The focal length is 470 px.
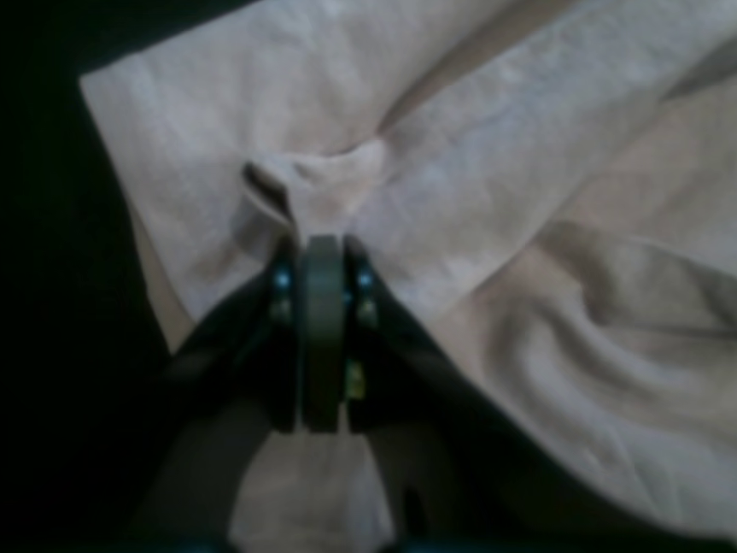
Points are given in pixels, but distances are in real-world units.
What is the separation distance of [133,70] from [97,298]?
66 millimetres

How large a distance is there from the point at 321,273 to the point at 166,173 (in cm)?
6.0

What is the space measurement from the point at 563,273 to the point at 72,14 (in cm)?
16.2

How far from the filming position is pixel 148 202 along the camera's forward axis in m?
0.125

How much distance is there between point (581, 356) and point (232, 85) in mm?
130

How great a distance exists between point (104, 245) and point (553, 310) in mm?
137

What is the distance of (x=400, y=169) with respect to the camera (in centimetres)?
13.4

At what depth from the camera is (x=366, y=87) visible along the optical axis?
13.0 centimetres

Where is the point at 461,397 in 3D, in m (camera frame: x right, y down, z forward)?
(0.013, 0.018, 0.070)

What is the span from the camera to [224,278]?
129mm

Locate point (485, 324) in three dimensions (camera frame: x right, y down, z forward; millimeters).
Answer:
(36, 15, 150)

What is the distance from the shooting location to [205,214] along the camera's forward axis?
0.126 m

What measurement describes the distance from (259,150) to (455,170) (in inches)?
2.14

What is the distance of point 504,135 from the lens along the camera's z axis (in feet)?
0.440

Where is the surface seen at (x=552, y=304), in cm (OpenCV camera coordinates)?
(5.5, 0.9, 14.8)

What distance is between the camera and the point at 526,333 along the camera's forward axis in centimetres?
14.8

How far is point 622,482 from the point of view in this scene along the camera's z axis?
0.500ft

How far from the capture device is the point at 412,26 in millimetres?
128
